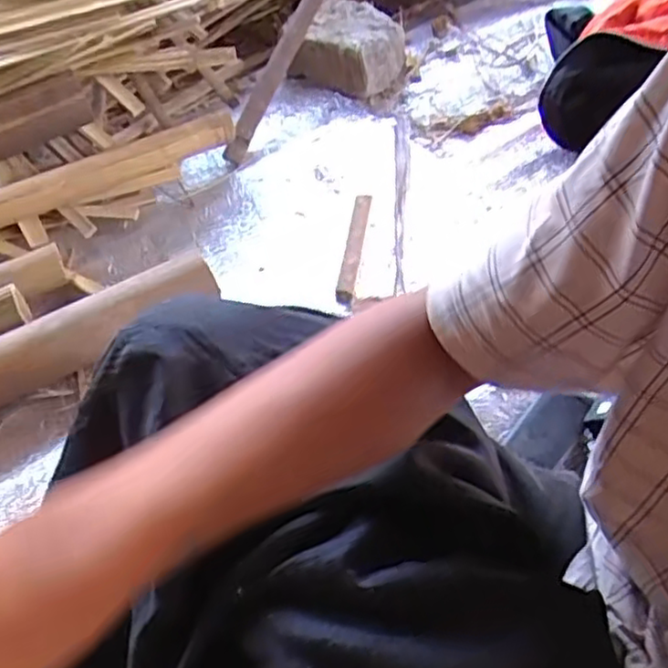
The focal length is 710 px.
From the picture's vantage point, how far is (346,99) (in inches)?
43.50

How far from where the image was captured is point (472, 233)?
2.917ft

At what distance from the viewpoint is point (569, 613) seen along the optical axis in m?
0.388

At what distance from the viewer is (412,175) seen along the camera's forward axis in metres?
0.958

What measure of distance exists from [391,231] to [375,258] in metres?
0.055

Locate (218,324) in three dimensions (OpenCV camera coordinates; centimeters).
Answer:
(-8.6, -0.7, 52.4)

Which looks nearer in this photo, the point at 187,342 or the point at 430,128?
the point at 187,342

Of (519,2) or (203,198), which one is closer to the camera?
(203,198)

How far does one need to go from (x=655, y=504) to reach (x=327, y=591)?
0.194 metres

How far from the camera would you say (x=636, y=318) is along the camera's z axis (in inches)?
12.88

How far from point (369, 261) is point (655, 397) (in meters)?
0.536

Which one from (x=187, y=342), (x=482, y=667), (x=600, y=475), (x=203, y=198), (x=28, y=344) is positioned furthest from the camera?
(x=203, y=198)

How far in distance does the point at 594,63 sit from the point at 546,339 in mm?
731

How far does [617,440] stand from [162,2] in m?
0.845

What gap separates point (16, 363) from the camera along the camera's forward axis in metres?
0.731

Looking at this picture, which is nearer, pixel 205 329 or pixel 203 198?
pixel 205 329

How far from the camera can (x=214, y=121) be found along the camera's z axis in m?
0.954

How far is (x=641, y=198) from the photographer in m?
0.296

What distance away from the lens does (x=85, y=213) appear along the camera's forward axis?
0.921 m

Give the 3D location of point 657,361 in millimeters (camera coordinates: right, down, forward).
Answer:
(152, 13, 331)

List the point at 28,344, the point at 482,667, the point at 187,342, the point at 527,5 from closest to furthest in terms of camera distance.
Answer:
1. the point at 482,667
2. the point at 187,342
3. the point at 28,344
4. the point at 527,5

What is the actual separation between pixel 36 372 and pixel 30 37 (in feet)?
1.499

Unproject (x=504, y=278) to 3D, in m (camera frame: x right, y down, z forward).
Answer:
(0.085, -0.028, 0.354)
